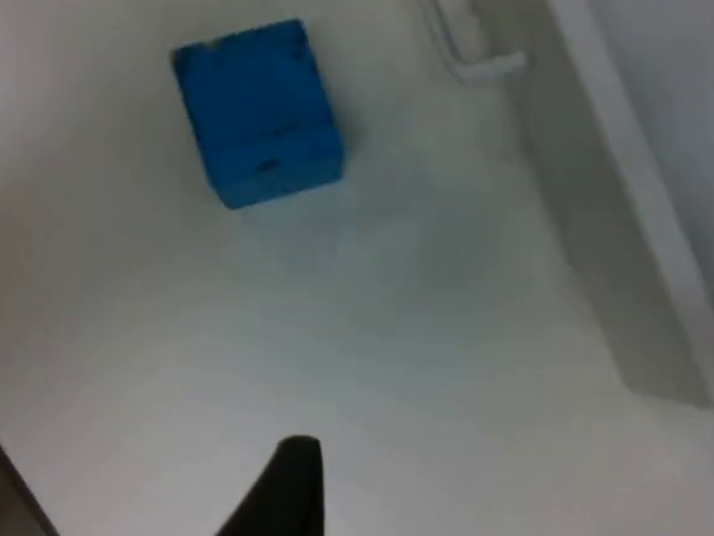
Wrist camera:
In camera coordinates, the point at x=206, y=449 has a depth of 29.7 cm.
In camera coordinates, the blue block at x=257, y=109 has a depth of 26.7 cm.
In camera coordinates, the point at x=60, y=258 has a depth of 30.5 cm.
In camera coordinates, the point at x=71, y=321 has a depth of 30.2 cm.
